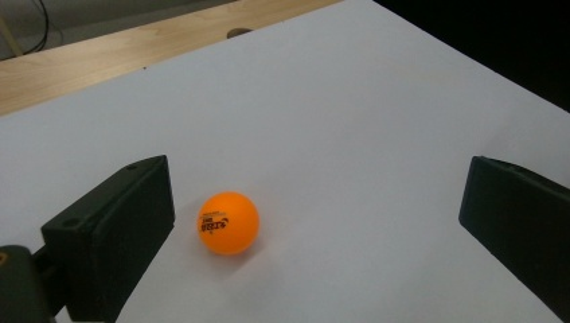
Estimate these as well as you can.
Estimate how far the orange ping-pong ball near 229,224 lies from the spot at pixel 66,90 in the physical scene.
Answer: 240 mm.
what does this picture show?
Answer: an orange ball with black printing sits on a white surface between two dark gripper fingers, with a strip of light wood behind it.
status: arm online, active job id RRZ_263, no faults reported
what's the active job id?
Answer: RRZ_263
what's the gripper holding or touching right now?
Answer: it isn't holding anything, the fingers are open.
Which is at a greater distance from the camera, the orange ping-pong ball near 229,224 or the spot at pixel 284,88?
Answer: The spot at pixel 284,88.
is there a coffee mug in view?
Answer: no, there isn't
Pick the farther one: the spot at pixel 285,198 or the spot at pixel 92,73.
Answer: The spot at pixel 92,73.
